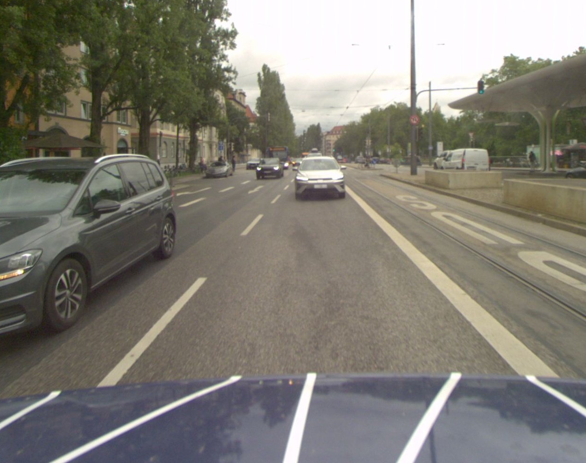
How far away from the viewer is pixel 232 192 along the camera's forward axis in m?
20.9

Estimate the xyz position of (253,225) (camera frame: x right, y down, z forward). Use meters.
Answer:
(-0.96, -0.19, 10.52)

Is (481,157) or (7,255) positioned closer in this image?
(7,255)

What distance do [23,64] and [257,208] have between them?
12.6m

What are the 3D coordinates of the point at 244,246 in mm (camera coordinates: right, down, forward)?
(-909, 253, 8259)

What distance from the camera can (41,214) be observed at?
560 centimetres

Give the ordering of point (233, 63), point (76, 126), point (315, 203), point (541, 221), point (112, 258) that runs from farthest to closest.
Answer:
point (233, 63), point (76, 126), point (315, 203), point (541, 221), point (112, 258)

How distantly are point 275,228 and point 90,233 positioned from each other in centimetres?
564

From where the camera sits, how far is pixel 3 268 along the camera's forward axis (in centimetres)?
371

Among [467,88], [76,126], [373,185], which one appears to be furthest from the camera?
[76,126]

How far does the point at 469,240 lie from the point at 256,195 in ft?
39.2

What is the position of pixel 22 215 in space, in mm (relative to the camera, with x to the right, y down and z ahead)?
(-3388, -235, 5574)

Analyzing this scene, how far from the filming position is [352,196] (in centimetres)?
1608

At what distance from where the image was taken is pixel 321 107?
6818 centimetres

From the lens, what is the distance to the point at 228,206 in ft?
49.2

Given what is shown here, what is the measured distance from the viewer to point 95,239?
475 centimetres

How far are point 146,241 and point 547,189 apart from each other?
27.0 feet

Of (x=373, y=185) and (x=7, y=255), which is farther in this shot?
(x=373, y=185)

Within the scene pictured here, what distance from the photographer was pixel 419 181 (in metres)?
21.3

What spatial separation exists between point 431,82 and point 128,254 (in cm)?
5901

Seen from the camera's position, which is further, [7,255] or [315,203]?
[315,203]

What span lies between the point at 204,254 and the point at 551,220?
7195 mm

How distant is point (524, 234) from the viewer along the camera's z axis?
8386 millimetres
